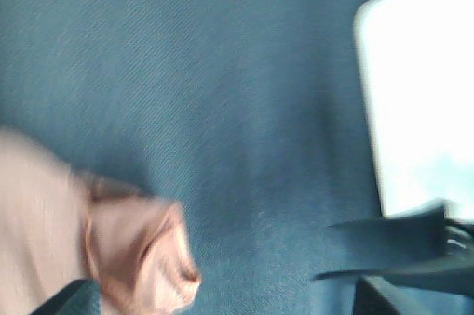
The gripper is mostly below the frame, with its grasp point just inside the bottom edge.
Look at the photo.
The towel located at (23,239) lies roughly 161 mm from the fingertips.
